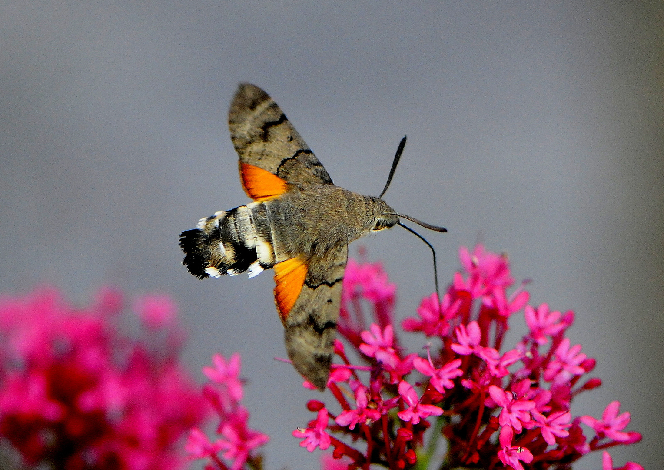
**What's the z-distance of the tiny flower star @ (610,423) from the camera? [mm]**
124

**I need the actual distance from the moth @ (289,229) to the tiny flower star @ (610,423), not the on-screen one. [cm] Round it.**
5

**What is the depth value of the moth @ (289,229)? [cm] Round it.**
13

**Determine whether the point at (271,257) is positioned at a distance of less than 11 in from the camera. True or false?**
true

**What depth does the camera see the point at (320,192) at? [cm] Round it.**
14

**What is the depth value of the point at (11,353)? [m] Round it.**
0.15

